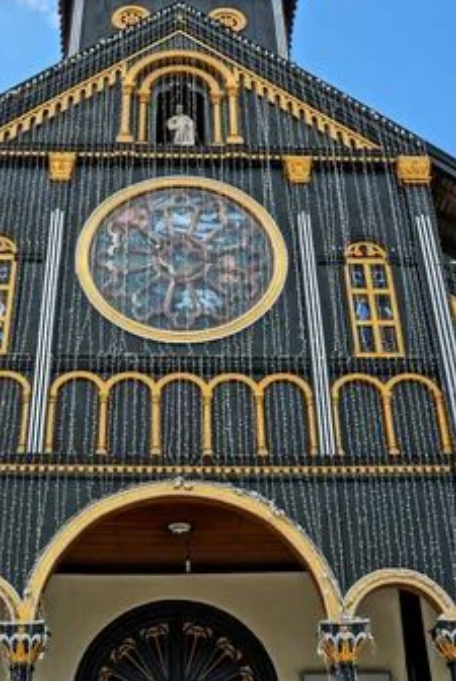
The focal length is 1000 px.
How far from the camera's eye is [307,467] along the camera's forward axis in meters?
13.5

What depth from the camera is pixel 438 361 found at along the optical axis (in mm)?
14517

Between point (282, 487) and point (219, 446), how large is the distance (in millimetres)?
1008

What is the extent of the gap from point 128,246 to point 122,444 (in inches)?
141

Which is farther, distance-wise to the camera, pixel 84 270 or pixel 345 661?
pixel 84 270

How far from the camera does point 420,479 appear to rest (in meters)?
13.5

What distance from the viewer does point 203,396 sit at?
1400 centimetres

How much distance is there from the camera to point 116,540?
48.7 feet

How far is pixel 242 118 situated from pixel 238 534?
717cm

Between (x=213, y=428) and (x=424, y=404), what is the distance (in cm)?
301

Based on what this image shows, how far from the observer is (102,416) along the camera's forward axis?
13717mm

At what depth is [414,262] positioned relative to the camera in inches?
617

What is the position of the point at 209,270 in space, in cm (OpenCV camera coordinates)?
(-28, -109, 1552)

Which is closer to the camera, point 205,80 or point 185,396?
point 185,396

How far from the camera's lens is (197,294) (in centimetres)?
1521

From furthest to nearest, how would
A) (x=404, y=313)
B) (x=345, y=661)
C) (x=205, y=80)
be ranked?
(x=205, y=80) > (x=404, y=313) > (x=345, y=661)

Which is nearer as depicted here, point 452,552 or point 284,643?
point 452,552

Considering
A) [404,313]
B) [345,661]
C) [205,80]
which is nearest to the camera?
[345,661]

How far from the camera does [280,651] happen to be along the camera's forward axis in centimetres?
1538

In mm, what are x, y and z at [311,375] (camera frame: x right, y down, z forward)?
(1171, 496, 14257)

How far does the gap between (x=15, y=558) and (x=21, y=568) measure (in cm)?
15

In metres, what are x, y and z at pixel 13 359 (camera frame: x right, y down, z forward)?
(-3.04, 0.27, 14.09)

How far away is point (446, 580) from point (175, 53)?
10515 mm
